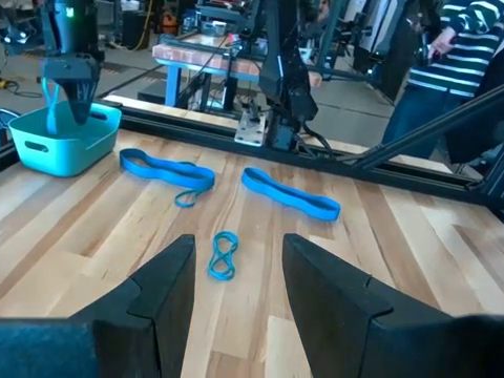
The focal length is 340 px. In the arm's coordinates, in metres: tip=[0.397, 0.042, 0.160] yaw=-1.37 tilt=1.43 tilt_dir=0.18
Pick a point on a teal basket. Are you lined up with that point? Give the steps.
Teal basket: at (59, 153)
Spot straight below the gripper: below the picture
Gap right in the picture ≈ -0.190 m
Gap up in the picture ≈ 0.310 m
Picture right, in the arm's axes = (cos(yaw), sin(yaw)) = (cos(-1.37), sin(-1.37)) = (0.199, -0.980)
Picture up, in the arm's axes = (-sin(yaw), cos(yaw)) = (0.980, 0.199)
Move = gap right * picture right + gap up * picture up = -0.190 * (0.199, -0.980) + 0.310 * (0.980, 0.199) = (0.266, 0.248) m
New position = tip + move = (0.397, 0.042) + (0.266, 0.248) = (0.663, 0.290) m
Distance to move = sqrt(0.266^2 + 0.248^2) = 0.364 m
Lined up (within 0.02 m)? 0.364 >= 0.02, so no
